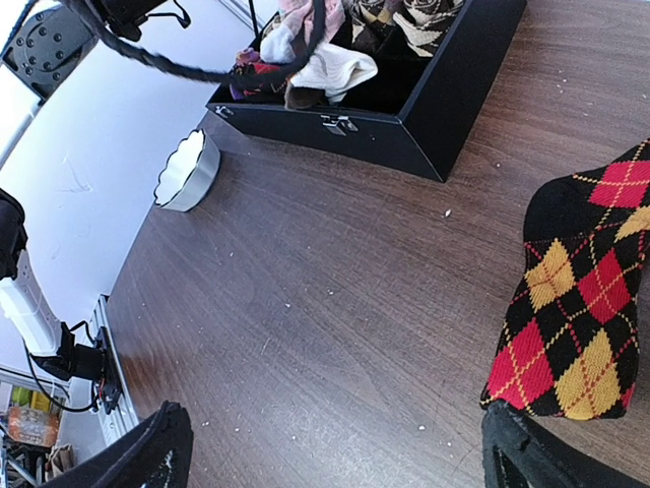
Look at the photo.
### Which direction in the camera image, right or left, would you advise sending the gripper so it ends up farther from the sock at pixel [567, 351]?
left

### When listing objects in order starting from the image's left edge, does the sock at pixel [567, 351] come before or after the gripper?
after

